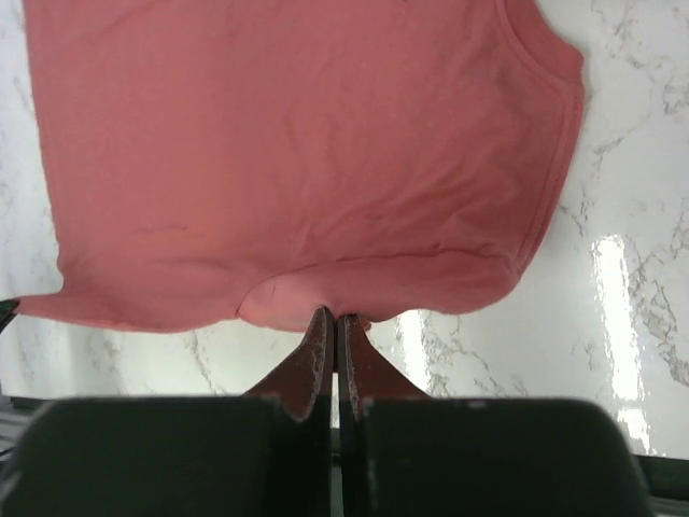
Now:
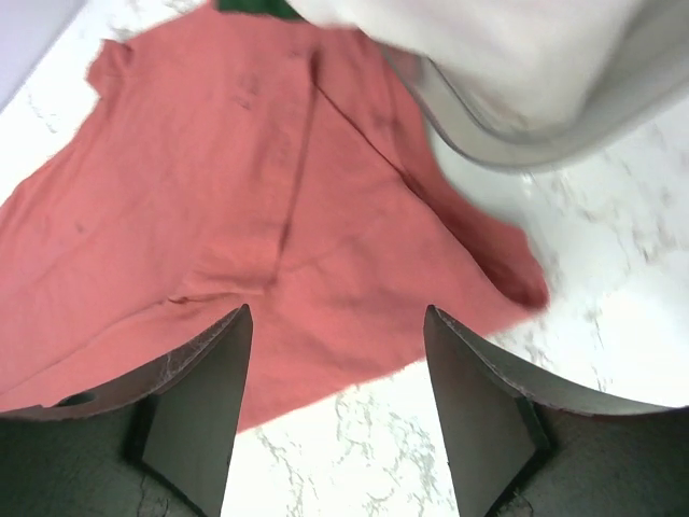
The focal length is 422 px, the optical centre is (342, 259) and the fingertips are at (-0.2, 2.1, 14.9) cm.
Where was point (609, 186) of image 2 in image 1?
[665, 41]
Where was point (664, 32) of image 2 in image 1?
out of view
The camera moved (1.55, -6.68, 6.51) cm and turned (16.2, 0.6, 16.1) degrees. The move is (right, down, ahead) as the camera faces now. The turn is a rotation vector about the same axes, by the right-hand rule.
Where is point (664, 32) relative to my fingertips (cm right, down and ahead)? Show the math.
Same point in image 1: out of view, so can't triangulate
Estimated depth: about 21.3 cm
Right of the camera: about 16.4 cm
Down from the camera: about -11.6 cm
From the fingertips = (right, down, depth) - fingertips = (16.4, -11.6, 21.3) - (-0.2, 2.1, 14.9) = (16.6, -13.7, 6.4) cm
Between the fingers? no
